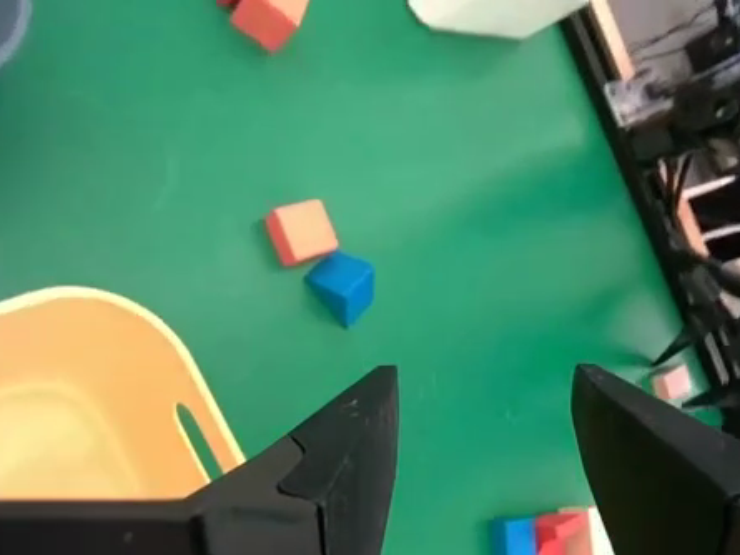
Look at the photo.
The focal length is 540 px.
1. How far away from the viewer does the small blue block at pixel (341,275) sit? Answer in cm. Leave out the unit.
30.7
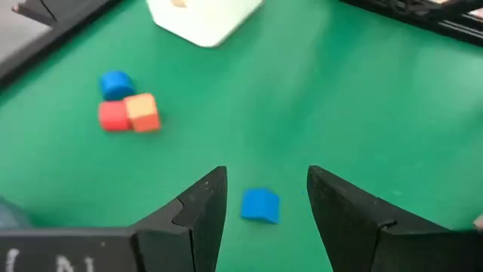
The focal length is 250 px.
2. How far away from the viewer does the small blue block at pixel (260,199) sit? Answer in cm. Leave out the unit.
24.3
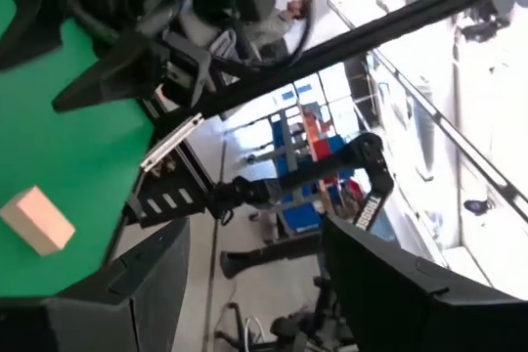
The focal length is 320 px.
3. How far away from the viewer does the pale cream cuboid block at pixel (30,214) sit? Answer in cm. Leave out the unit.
29.0
